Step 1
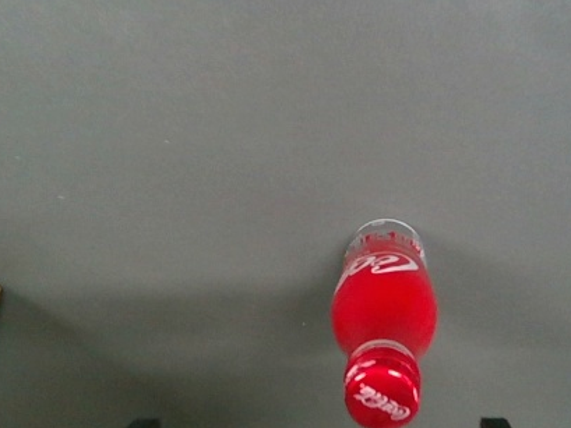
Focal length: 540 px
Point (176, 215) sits 0.375m from the camera.
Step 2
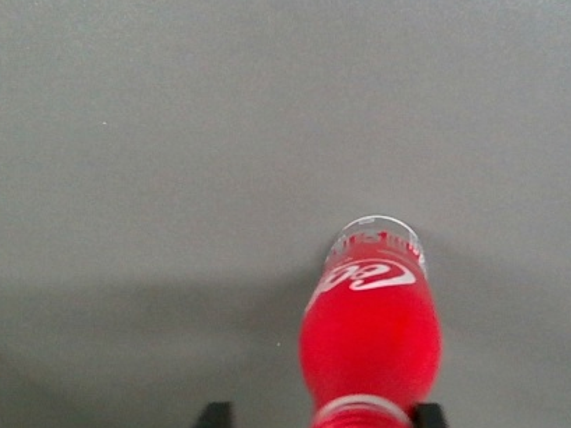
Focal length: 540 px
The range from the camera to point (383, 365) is 0.145m.
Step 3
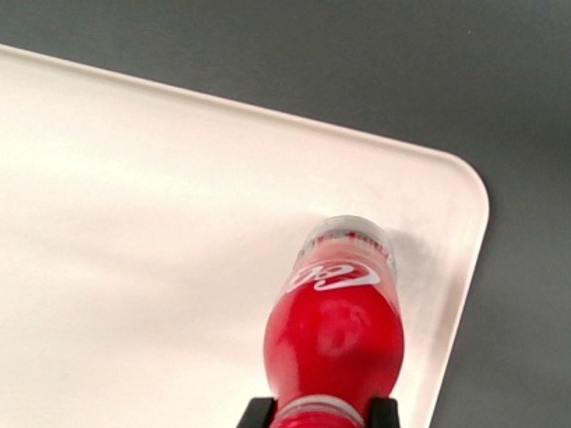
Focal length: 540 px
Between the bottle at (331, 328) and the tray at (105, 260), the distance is 0.240m.
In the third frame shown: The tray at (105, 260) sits 0.362m from the camera.
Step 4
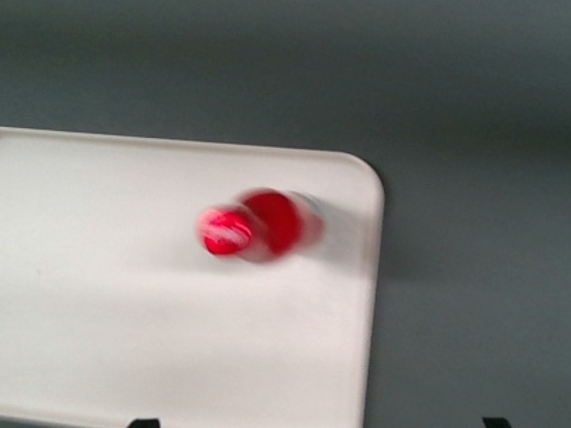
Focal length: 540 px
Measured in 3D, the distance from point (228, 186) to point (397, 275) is 0.168m.
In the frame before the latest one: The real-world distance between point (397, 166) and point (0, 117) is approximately 0.255m.
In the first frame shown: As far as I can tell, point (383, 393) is 0.172m from the camera.
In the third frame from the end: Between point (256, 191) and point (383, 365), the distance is 0.166m.
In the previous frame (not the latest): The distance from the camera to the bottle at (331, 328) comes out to 0.159m.
